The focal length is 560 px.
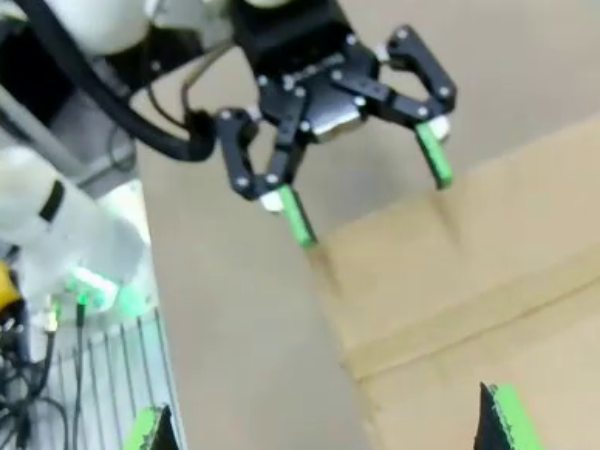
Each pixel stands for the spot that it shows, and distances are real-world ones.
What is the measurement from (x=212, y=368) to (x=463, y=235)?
0.28m

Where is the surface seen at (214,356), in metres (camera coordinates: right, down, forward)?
(-0.085, 0.129, 0.541)

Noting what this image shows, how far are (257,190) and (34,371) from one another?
2.062ft

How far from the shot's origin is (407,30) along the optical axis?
13.45 inches

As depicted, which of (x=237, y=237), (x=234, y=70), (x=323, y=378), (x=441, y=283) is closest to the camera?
(x=441, y=283)

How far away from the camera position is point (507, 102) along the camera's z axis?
0.54m

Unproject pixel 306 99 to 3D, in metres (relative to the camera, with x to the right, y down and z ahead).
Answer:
(0.004, -0.080, 0.353)

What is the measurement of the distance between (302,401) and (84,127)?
1963 millimetres

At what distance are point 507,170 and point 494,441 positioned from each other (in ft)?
1.05

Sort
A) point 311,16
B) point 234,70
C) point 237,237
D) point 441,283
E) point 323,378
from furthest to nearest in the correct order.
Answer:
point 234,70 > point 237,237 > point 323,378 > point 441,283 > point 311,16

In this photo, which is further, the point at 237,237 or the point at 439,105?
the point at 237,237

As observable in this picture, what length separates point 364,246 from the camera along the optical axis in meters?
0.41

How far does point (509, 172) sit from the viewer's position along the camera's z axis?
40.2 cm

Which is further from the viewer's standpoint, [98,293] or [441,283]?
[98,293]

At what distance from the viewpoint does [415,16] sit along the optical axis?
0.65 meters

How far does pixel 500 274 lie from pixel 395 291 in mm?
76

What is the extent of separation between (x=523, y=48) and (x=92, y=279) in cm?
63.1

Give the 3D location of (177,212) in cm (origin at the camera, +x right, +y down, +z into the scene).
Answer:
(-14.2, -1.5, 64.1)

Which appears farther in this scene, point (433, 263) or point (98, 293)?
point (98, 293)

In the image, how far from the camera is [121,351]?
76.0 cm

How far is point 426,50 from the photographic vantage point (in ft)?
1.11

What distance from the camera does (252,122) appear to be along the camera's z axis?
363 mm

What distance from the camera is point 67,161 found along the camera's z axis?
2021 millimetres
